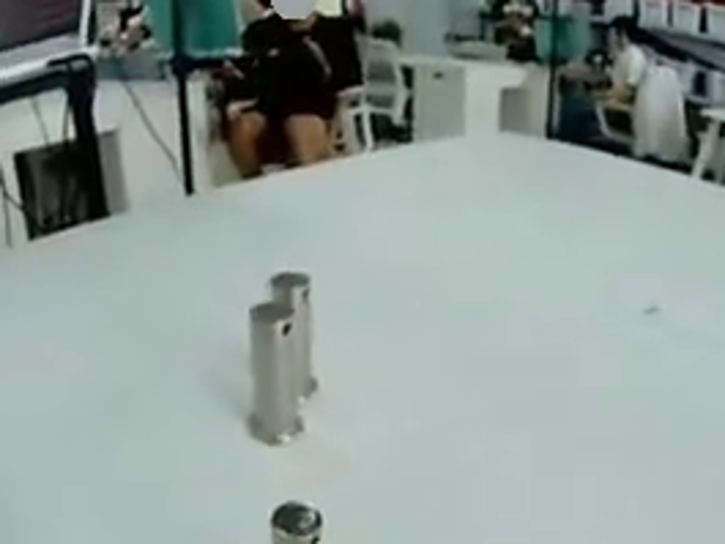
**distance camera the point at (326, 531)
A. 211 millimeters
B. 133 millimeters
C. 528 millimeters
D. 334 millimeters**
A

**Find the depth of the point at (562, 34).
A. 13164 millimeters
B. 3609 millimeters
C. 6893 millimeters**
B

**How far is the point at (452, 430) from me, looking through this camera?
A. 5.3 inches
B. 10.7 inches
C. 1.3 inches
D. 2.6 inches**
B

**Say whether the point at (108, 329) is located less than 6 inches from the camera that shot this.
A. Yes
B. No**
B

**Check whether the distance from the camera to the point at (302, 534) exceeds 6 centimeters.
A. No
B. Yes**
B

